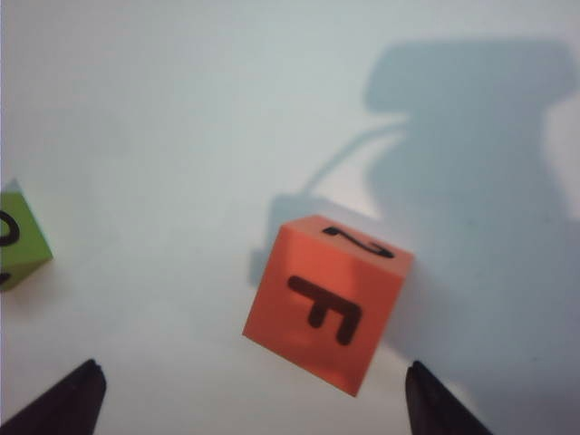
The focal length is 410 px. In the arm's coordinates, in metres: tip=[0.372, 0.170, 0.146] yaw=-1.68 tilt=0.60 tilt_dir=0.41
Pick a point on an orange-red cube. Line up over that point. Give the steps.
Orange-red cube: at (327, 304)
Where the gripper would land: (326, 309)
Gap right in the picture ~ 0.000 m
Gap up in the picture ~ 0.002 m
Picture right, in the arm's axes = (cos(yaw), sin(yaw)) = (cos(-1.68), sin(-1.68)) = (-0.109, -0.994)
Picture up, in the arm's axes = (-sin(yaw), cos(yaw)) = (0.994, -0.109)
Move = gap right * picture right + gap up * picture up = 0.000 * (-0.109, -0.994) + 0.002 * (0.994, -0.109) = (0.002, 0.000) m
Goal = tip + move = (0.372, 0.170) + (0.002, 0.000) = (0.374, 0.170) m
Distance to move = sqrt(0.002**2 + 0.000**2) = 0.002 m
Lined up to begin with (within 0.02 m)? 0.002 < 0.02, so yes
